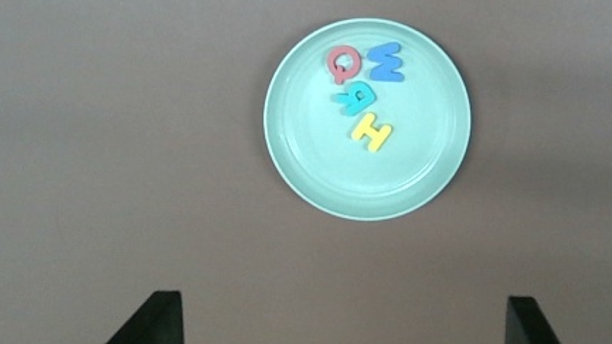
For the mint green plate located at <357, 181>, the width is 0.20 meters.
